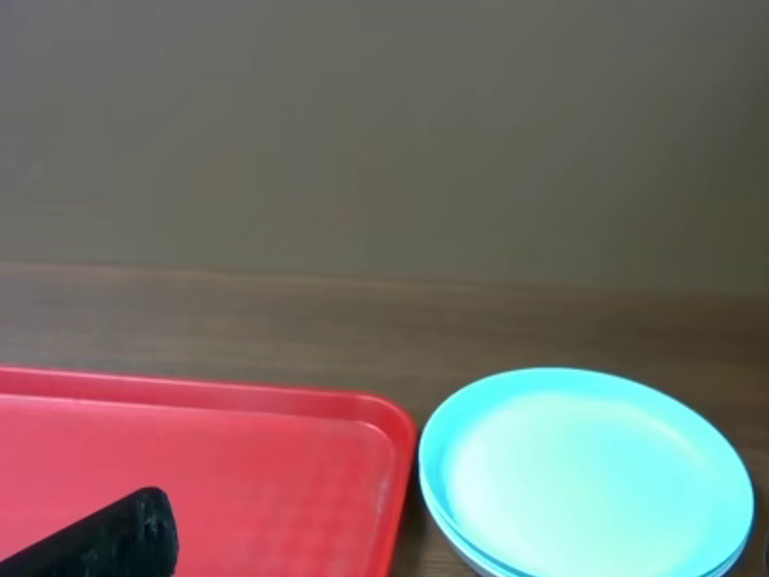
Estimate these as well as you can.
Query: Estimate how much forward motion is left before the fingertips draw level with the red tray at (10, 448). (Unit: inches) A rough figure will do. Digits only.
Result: 9
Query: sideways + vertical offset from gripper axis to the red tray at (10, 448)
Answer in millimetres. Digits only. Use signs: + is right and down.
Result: (-287, 173)
